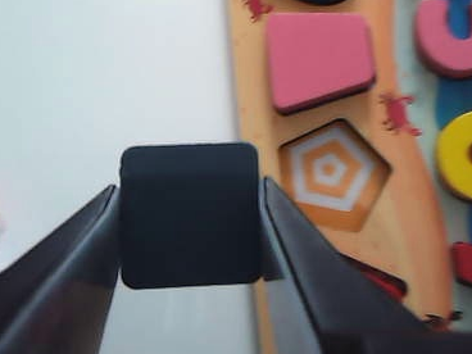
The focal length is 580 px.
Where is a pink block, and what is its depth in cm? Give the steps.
Position in the image: (321, 53)
Endpoints: (269, 65), (372, 52)
Span in the image = sqrt((372 - 269)^2 + (65 - 52)^2) = 104 px
Actual span ≈ 3.6 cm
Distance from the camera = focal length * actual span / span in the image = 580 * 3.6 / 104 = 20.1 cm
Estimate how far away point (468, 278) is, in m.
0.18
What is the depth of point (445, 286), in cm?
19.3
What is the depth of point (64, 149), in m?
0.21
